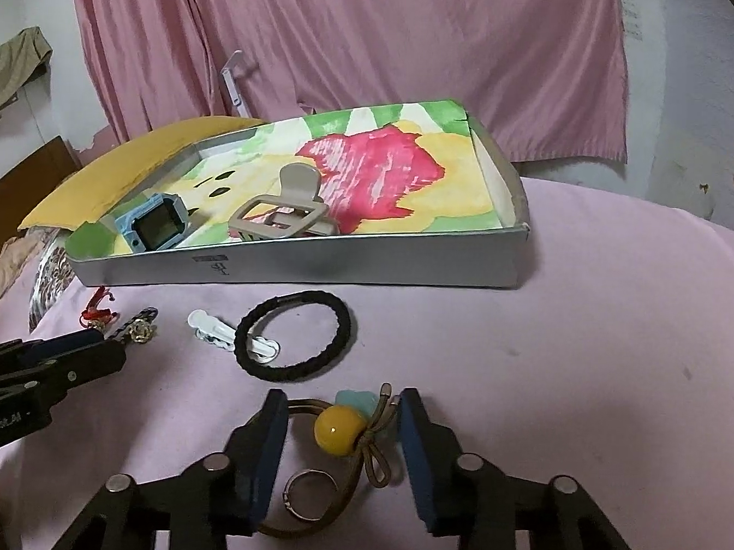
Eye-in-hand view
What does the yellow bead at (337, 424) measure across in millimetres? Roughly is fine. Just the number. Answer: 16
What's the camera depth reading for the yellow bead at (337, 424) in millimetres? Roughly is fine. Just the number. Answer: 110
